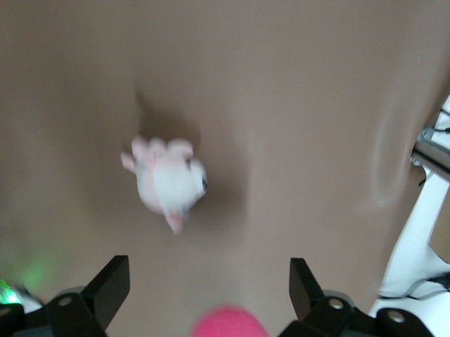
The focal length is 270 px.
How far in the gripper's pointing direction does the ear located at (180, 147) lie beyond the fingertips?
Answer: Looks like 0.357 m.
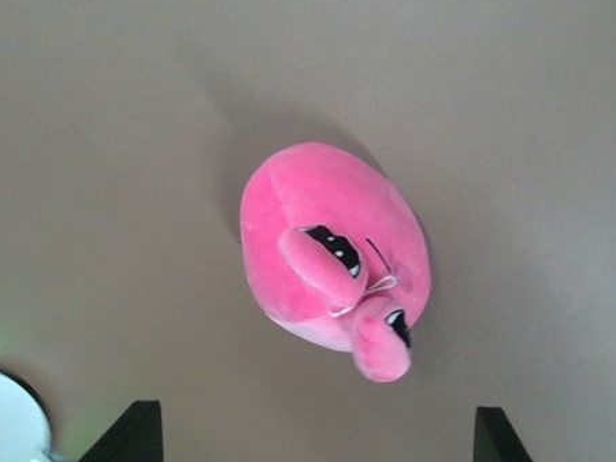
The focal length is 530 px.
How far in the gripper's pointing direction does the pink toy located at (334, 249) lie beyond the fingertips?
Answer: Looks like 0.165 m.
